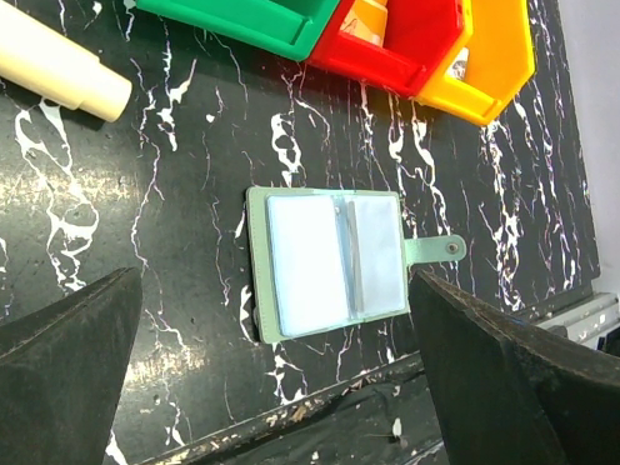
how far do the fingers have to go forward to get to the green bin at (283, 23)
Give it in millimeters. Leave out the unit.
219

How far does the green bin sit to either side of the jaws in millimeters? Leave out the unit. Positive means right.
3

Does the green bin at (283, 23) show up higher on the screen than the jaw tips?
yes

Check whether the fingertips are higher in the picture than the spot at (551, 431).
yes

